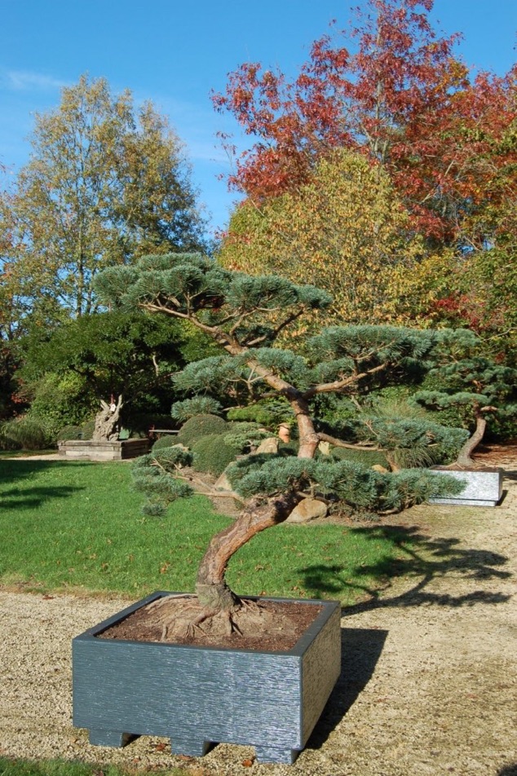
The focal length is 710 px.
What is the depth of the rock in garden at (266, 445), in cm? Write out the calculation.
Edge pixels: (256, 448), (278, 447)
True span ~ 30.7 cm
Span in pixels = sqrt((278 - 256)**2 + (448 - 447)**2) = 22 px
Depth = focal length * true span / span in pixels = 710 * 30.7 / 22 = 990.8 cm
